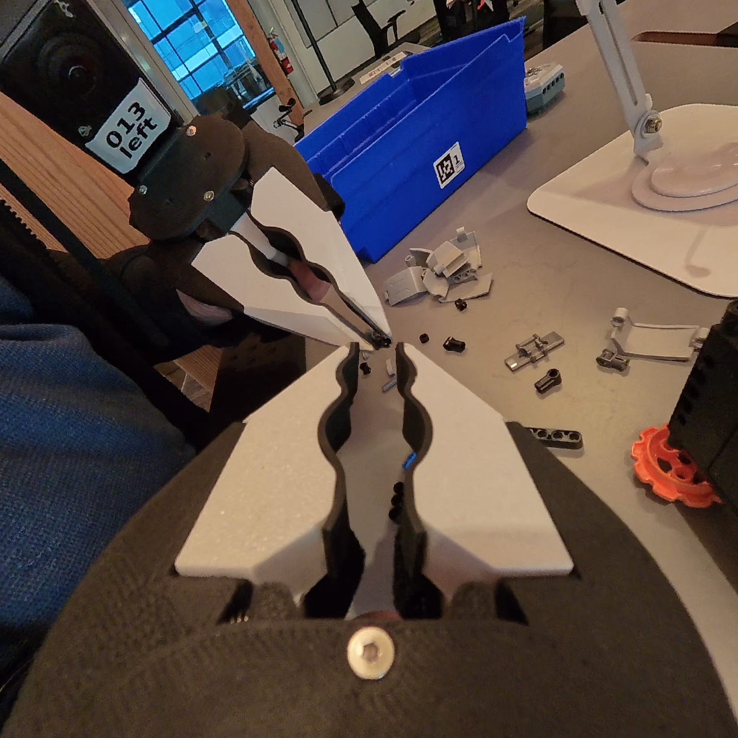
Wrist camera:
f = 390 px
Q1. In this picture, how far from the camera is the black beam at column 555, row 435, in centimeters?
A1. It's about 21.2 cm away.

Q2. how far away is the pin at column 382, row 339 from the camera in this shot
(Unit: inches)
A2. 6.9 in from the camera.

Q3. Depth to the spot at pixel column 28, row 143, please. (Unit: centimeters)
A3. Roughly 54.3 cm from the viewpoint.

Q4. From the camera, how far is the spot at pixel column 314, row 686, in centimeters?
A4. It's about 4.5 cm away.

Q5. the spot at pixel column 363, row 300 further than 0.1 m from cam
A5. Yep.

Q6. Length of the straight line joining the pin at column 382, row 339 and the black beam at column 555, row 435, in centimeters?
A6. 11.5 cm

